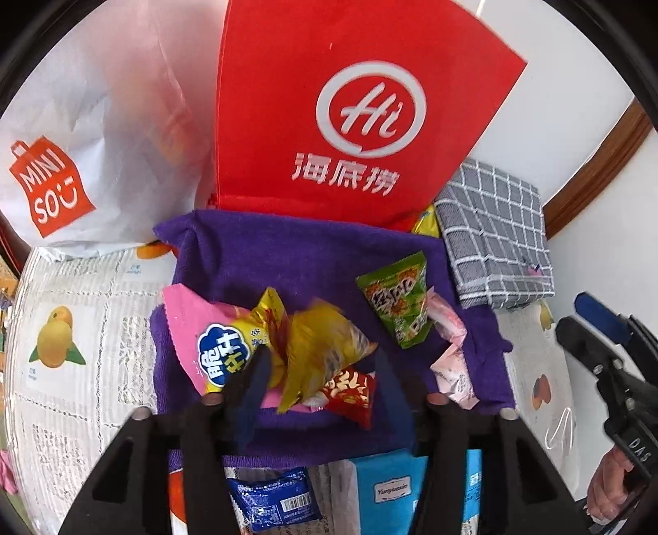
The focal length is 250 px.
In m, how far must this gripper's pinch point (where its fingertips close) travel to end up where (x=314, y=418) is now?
0.081

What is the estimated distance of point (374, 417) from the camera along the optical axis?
0.178 metres

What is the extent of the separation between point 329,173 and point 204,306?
147 mm

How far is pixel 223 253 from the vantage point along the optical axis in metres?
0.224

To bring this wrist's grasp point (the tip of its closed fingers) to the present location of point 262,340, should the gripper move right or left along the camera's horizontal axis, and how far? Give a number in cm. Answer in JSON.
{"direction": "left", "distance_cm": 3.6}

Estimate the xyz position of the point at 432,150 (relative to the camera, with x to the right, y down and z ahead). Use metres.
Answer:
(0.095, -0.119, 0.185)

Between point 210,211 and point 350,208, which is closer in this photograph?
point 210,211

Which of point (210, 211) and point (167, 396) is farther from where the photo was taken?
point (210, 211)

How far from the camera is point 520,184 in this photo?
34.3 centimetres

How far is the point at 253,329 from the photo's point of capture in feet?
0.465

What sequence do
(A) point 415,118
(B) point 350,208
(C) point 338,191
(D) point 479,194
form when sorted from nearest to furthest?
(A) point 415,118 → (C) point 338,191 → (B) point 350,208 → (D) point 479,194

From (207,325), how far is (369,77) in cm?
19.0

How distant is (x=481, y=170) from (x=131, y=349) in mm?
502

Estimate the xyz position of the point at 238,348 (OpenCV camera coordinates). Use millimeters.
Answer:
(-48, 35, 133)

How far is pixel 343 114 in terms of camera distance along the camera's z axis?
15.2 centimetres

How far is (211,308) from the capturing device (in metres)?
0.139

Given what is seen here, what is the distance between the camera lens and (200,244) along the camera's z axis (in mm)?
203

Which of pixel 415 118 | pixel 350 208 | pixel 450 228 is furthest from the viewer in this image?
pixel 450 228

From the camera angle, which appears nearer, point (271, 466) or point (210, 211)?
point (271, 466)

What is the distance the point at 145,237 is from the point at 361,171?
213mm

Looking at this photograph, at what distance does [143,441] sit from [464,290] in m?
0.295

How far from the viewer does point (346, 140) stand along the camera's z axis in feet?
0.570

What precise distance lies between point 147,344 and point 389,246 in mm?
256

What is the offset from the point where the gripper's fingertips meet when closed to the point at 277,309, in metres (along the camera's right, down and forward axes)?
(-0.034, -0.017, 0.050)

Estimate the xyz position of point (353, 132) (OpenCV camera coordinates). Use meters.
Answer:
(0.022, -0.117, 0.167)

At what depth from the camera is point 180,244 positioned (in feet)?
0.647

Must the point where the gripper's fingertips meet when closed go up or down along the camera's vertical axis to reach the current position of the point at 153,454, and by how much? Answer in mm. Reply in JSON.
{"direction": "down", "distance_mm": 19}
